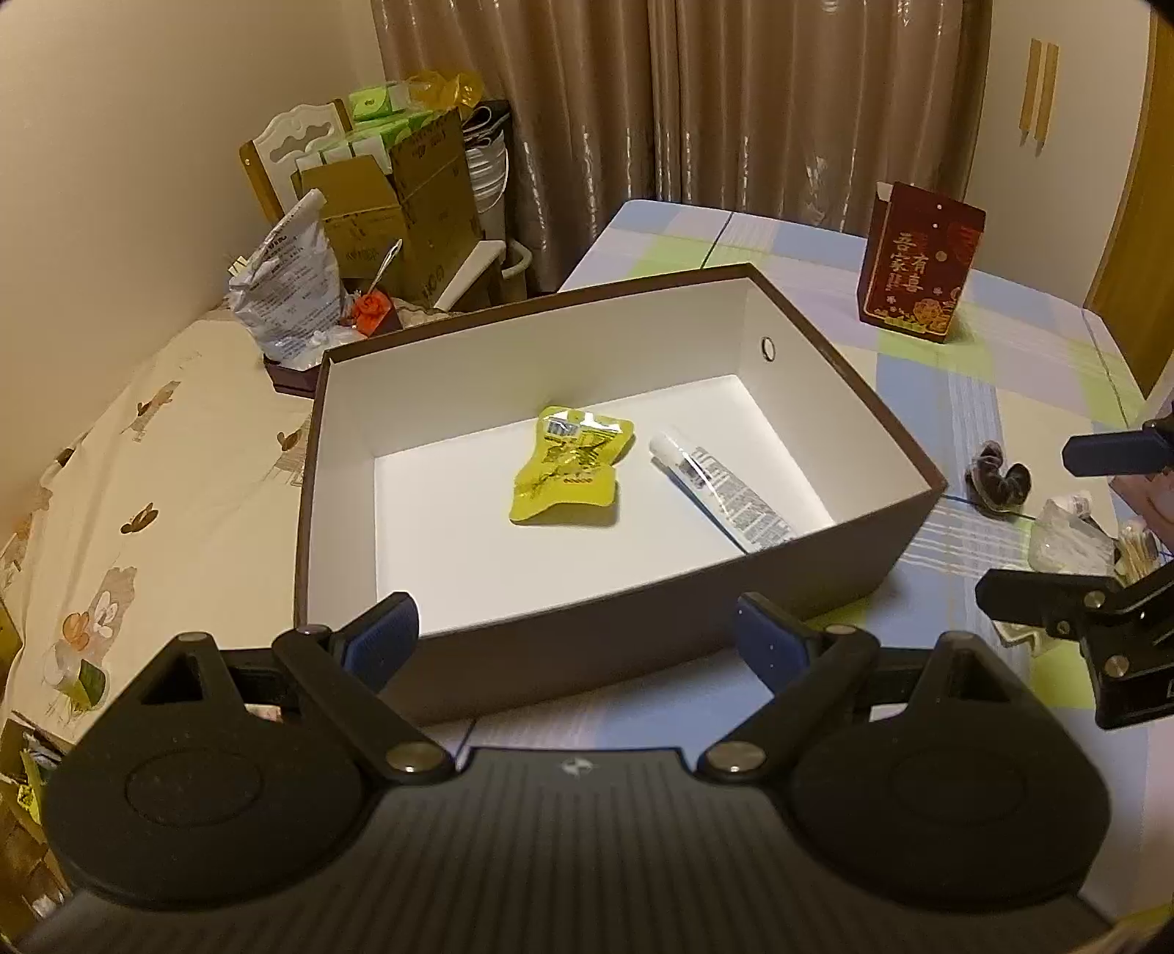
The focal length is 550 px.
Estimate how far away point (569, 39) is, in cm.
122.8
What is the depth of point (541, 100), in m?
1.419
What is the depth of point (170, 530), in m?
0.789
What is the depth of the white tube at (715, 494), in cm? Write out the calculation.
Actual size ≈ 3.5 cm
Edge pixels: (702, 508), (735, 475)
Size in pixels = sqrt((735 - 702)^2 + (508 - 475)^2) = 47 px
Depth = focal length * actual size / size in pixels = 550 * 3.5 / 47 = 41.0 cm
